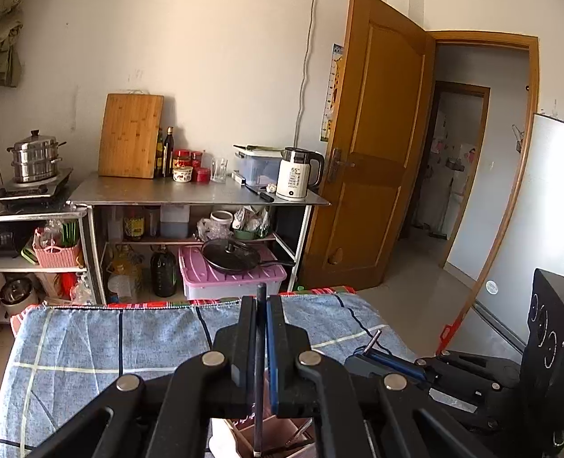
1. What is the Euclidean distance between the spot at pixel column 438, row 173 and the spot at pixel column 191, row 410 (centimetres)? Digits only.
401.3
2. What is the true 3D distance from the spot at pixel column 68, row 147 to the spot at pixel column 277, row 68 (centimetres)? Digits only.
126.4
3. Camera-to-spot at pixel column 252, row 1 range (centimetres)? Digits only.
118.1
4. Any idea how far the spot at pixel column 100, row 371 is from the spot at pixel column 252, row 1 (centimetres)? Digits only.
176.8
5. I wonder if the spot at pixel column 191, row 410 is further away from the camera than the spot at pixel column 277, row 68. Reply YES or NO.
NO
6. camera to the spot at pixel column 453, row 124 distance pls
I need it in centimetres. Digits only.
293.7
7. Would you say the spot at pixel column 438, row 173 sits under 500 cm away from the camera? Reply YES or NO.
YES
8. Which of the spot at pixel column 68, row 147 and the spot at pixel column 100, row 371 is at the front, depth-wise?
spot at pixel column 100, row 371
